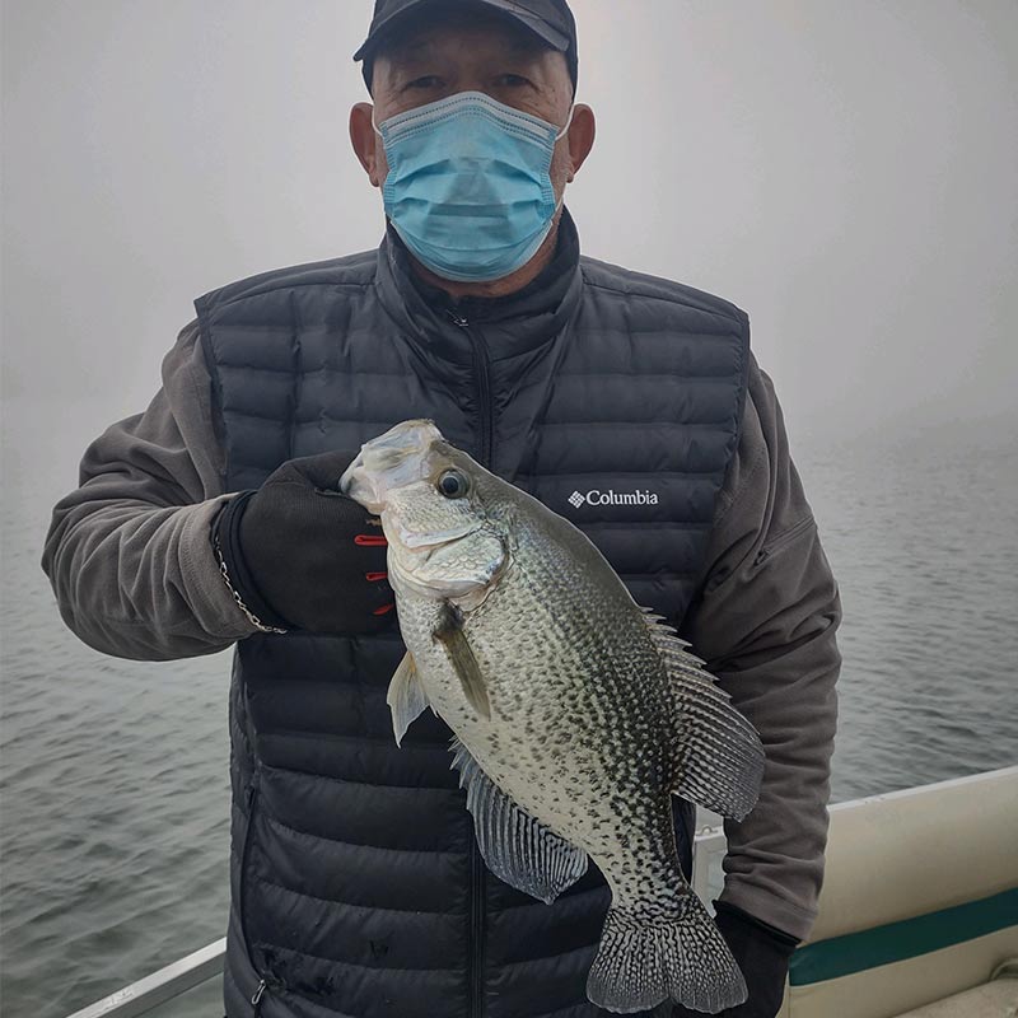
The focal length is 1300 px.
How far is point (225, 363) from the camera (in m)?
0.991
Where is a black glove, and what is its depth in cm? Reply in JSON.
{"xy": [307, 551], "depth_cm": 84.6}
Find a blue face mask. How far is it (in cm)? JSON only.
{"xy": [470, 183], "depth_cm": 99.5}
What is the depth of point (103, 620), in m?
0.914
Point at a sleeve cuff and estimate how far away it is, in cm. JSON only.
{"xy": [209, 575], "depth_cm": 85.4}
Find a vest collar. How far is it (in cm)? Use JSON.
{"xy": [490, 312], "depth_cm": 100.3}
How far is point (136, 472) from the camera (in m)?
0.995
